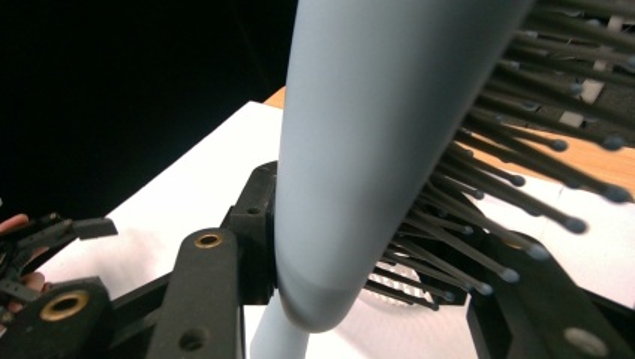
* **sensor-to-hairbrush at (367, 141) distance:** 0.050 m
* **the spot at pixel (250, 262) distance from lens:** 0.081 m
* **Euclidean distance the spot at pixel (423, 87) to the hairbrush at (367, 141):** 0.011 m
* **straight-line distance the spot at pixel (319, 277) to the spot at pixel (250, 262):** 0.018 m
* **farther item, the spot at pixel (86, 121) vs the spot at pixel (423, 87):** the spot at pixel (86, 121)
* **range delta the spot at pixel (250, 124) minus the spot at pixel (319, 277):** 0.497 m
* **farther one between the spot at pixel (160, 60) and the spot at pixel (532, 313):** the spot at pixel (160, 60)
